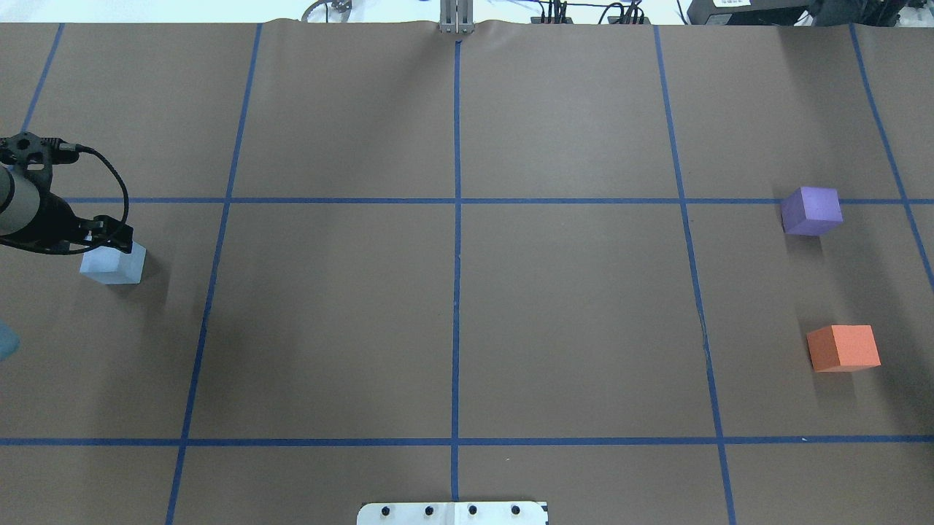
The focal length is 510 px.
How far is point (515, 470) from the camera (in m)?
0.745
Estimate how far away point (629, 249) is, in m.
0.871
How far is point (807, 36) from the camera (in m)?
1.041
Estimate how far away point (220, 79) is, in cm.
98.5
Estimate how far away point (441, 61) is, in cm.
100.9
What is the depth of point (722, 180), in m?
0.924
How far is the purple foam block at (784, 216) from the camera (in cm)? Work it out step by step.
True size ≈ 6.2 cm
Opposite edges: (782, 199), (786, 234)
Apparent size = √((786 − 782)² + (234 − 199)²) = 35 px
Depth = focal length × true size / apparent size = 510 × 6.2 / 35 = 90.3 cm
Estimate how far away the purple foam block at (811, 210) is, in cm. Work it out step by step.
True size ≈ 7.8 cm
Opposite edges: (811, 187), (811, 234)
Apparent size = 234 − 187 = 47 px
Depth = focal length × true size / apparent size = 510 × 7.8 / 47 = 84.6 cm
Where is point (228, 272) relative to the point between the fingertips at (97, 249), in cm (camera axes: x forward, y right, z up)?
8.9, 15.3, -3.6
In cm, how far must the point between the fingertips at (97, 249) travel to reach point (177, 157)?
24.1
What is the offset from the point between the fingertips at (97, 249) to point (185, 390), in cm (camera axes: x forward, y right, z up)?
2.5, 11.7, -21.7
